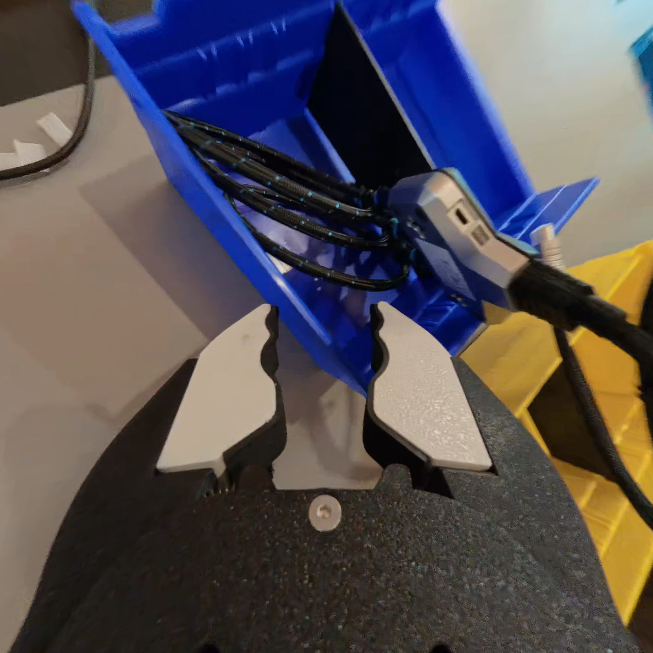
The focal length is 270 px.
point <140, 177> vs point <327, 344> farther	Point <140, 177>
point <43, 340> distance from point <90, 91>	16.0cm
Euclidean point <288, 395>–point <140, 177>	19.1cm
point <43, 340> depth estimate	16.8cm
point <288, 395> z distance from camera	22.6cm
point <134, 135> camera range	19.0cm
